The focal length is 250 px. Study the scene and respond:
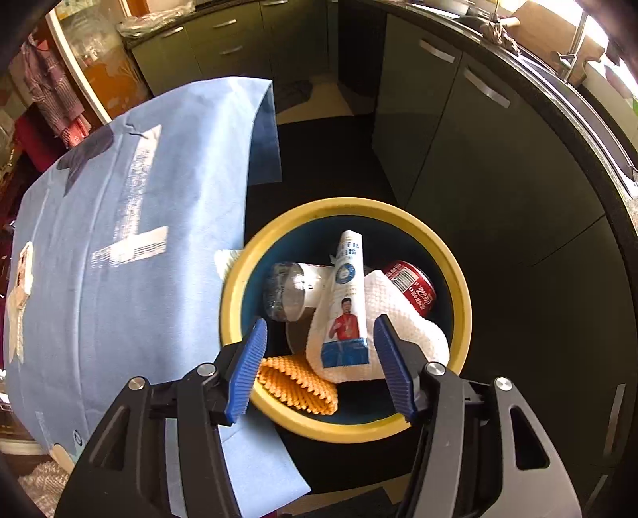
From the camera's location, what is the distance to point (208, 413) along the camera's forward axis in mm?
66

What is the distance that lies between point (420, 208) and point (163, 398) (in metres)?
0.719

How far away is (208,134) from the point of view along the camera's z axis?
263 millimetres

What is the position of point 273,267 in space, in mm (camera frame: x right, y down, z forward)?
(-46, 5, 257)

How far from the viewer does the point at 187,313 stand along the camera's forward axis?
0.621 feet

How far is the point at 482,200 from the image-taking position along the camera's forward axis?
15.21 inches

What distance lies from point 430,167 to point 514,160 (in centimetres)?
28.5

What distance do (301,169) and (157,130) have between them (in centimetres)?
87.7

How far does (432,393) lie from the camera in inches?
2.50

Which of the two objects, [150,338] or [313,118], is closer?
[150,338]

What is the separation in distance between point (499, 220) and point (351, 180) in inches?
29.88

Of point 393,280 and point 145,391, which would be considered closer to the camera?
point 145,391

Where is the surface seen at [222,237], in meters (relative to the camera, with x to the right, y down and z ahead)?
(-0.099, -0.027, 0.245)

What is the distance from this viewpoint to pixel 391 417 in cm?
17.6

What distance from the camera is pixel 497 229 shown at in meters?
0.363

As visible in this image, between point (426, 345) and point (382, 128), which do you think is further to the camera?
point (382, 128)

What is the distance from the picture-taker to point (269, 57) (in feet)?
3.858

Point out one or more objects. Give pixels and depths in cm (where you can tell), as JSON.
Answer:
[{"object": "white protein-powder packet", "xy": [349, 302], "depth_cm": 20.7}, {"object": "clear plastic bottle", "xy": [286, 291]}, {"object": "yellow-rimmed bin", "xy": [458, 287], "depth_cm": 22.3}, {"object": "white foam net", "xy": [398, 319]}, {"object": "red cola can", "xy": [410, 284], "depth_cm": 23.1}, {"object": "orange foam net", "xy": [295, 381]}]
